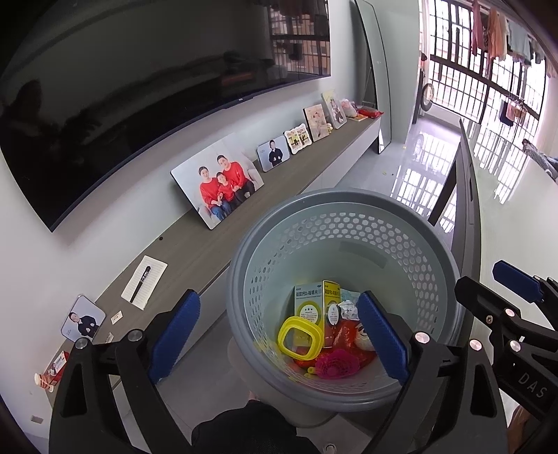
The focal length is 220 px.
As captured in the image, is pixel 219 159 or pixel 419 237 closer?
pixel 419 237

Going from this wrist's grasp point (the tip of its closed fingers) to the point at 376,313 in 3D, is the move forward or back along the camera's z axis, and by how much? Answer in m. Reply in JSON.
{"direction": "back", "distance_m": 0.045}

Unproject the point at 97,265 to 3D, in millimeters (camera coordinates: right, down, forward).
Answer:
(-614, 107, 522)

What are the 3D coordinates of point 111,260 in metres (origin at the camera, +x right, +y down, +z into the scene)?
(-0.580, 0.092, 0.565)

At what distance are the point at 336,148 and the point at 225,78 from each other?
677 mm

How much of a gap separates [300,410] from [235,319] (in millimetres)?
297

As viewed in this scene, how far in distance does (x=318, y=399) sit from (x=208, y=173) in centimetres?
70.5

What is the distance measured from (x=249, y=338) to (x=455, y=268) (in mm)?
237

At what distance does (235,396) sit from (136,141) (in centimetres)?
91.5

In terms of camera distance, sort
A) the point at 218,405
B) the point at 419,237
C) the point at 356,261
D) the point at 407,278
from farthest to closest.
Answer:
1. the point at 218,405
2. the point at 356,261
3. the point at 407,278
4. the point at 419,237

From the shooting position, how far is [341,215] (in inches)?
11.94

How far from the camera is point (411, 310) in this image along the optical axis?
0.258m

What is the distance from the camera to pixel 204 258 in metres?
0.635

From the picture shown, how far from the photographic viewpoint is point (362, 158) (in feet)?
5.394

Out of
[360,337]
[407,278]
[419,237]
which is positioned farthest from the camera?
[360,337]

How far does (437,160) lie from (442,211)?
1281 mm

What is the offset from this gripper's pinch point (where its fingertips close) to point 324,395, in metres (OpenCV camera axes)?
(0.037, 0.095, 0.002)

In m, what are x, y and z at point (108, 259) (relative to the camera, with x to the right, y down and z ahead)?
(-0.584, 0.088, 0.556)

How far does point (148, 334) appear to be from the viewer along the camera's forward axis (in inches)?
2.59

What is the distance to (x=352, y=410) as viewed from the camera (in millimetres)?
122

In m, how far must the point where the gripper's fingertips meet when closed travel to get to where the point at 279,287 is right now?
0.223

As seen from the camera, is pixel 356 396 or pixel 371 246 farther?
pixel 371 246

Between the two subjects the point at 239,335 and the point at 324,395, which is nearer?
the point at 324,395

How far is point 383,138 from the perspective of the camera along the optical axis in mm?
1722

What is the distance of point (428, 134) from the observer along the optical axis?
2064 mm

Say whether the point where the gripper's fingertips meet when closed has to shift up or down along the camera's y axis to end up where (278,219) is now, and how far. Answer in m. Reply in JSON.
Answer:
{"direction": "up", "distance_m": 0.053}

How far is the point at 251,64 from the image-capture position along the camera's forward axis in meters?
0.584
